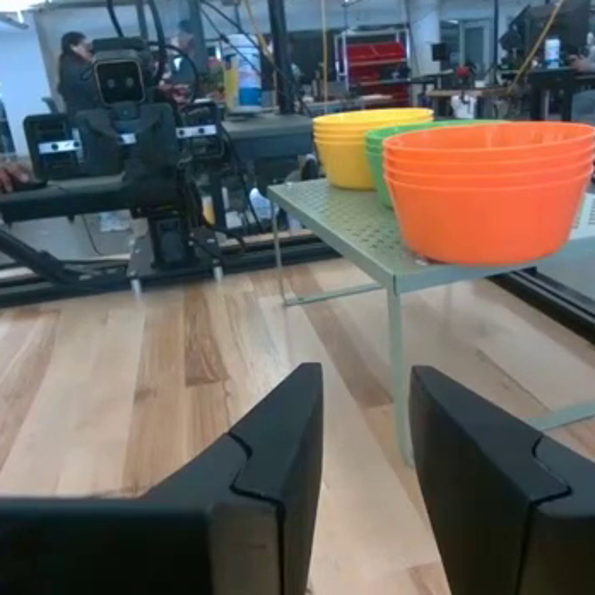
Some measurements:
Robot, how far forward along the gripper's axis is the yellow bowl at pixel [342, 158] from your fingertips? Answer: Approx. 44.3cm.
